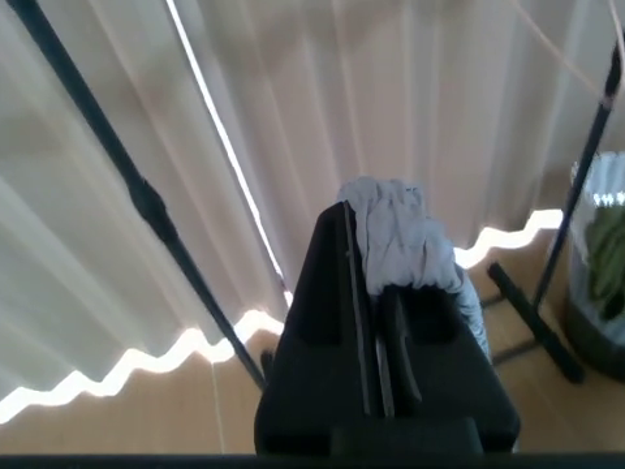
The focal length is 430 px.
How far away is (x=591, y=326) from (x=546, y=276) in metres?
0.151

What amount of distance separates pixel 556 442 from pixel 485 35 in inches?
36.94

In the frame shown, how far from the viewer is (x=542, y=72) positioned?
970mm

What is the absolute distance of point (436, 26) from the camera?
0.836m

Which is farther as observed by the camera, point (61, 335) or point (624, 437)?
point (61, 335)

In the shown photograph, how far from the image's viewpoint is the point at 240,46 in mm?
766

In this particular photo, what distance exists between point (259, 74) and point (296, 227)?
0.412 metres

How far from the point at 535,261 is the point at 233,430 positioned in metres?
1.023

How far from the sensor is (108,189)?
2.953 feet

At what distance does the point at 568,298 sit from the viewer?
108.6cm

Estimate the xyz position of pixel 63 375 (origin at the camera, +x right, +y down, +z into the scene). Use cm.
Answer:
(-73.4, 41.7, 126.8)

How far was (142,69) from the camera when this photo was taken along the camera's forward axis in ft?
2.472

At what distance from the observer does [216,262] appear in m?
1.110

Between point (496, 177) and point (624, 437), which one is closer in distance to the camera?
point (624, 437)

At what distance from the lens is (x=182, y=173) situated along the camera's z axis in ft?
2.999

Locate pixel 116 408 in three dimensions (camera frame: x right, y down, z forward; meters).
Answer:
(-0.554, 0.493, 1.213)

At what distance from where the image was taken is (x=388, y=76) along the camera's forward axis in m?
0.886

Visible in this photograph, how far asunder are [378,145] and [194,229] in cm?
48.1

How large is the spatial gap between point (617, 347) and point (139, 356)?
1277mm

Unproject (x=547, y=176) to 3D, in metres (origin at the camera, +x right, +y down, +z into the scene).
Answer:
(0.693, -0.171, 1.218)

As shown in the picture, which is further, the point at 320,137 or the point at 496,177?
the point at 496,177
